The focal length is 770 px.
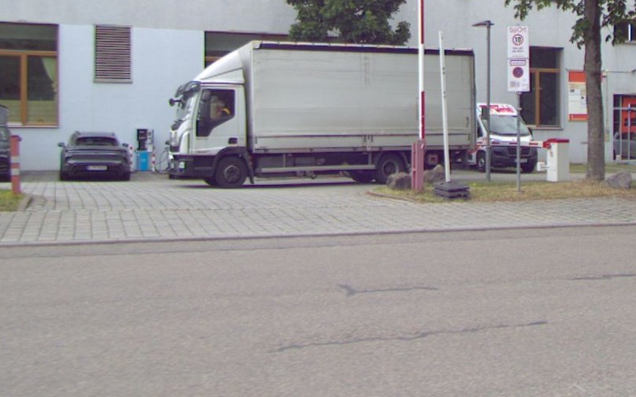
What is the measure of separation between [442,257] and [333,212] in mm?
3641

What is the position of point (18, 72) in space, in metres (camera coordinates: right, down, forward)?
(-10.23, -4.17, 26.61)

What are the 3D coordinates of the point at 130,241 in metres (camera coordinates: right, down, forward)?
(-2.10, 0.45, 8.86)

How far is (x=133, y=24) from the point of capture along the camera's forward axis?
2743 centimetres

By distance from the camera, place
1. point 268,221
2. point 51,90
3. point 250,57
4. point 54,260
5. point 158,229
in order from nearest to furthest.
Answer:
point 54,260, point 158,229, point 268,221, point 250,57, point 51,90

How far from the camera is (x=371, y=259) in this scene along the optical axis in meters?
7.79

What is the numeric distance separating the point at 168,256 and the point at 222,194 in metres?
5.16

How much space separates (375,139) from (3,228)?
11.7 meters

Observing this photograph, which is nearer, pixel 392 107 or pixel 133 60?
pixel 392 107

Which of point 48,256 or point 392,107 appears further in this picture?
point 392,107

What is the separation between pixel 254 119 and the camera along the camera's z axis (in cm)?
1859

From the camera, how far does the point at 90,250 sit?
8.31 metres

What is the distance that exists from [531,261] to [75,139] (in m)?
17.0

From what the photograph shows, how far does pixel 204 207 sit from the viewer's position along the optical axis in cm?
1146

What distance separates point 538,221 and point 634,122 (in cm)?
2689

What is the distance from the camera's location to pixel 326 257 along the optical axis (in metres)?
7.80

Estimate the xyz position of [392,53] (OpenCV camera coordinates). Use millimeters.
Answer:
(1962, -3640, 19717)

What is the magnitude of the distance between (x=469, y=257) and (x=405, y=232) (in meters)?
1.89

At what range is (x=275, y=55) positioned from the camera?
61.3 feet

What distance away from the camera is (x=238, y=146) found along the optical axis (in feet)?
61.4

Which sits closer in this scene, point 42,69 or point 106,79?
point 106,79

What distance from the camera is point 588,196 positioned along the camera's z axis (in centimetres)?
1308

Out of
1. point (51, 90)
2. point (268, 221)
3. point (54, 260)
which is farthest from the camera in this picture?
point (51, 90)
